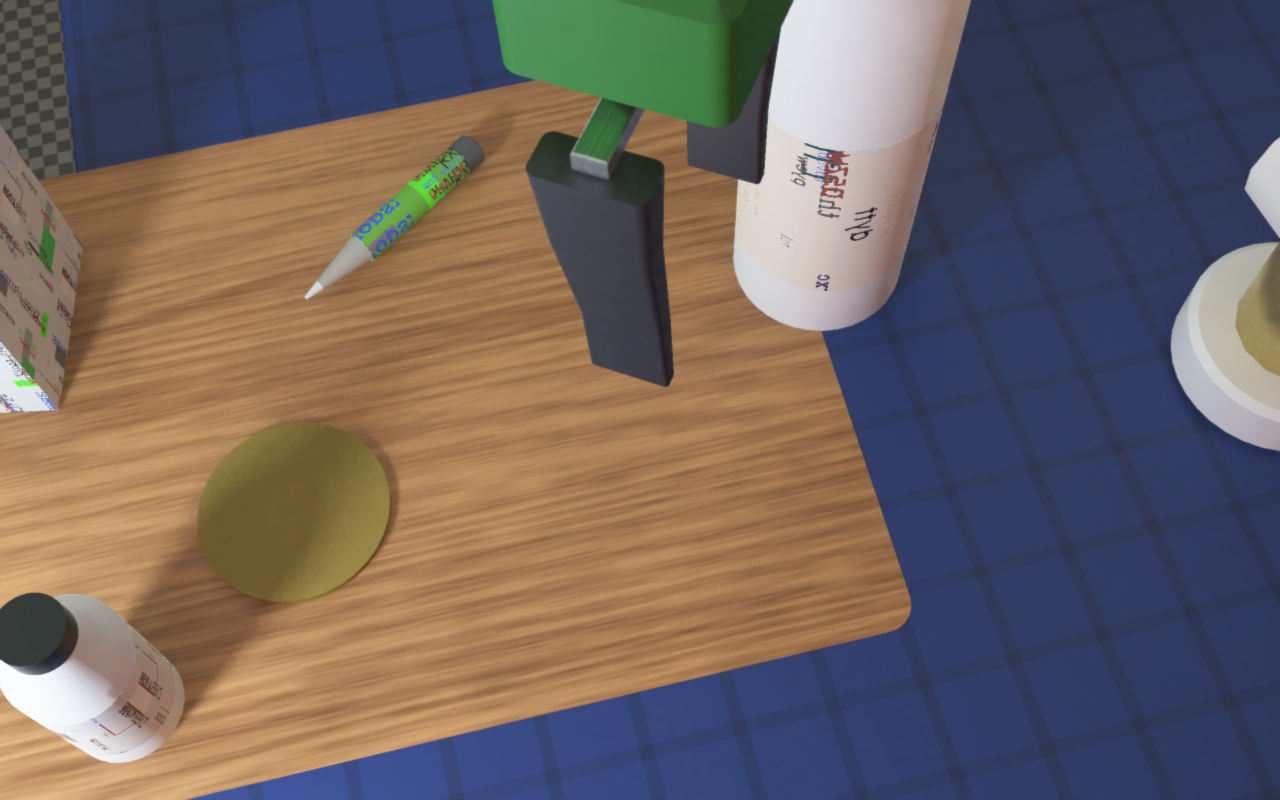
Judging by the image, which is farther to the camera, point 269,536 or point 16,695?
point 269,536

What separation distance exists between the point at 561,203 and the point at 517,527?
0.400m

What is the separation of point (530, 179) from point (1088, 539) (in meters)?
0.462

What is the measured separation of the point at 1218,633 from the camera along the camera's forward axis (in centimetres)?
67.9

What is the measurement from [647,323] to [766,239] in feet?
1.110

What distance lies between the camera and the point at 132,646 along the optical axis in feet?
2.010

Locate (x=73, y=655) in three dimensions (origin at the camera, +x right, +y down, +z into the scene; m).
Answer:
(-0.225, 0.102, 0.583)

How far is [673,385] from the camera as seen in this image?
742 mm

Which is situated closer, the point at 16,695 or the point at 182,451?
the point at 16,695

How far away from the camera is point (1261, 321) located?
684mm

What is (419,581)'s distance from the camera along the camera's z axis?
69.9 cm

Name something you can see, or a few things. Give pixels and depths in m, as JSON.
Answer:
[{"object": "bottle", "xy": [87, 675], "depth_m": 0.589}, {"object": "marker", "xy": [403, 210], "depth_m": 0.773}]

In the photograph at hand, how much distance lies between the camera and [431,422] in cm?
73.6

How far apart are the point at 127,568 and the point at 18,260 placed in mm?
157

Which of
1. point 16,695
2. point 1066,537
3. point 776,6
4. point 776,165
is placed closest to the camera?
point 776,6

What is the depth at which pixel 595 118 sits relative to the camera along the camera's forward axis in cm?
32.0

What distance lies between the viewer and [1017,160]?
799mm

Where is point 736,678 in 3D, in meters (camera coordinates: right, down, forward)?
(0.044, 0.128, 0.675)
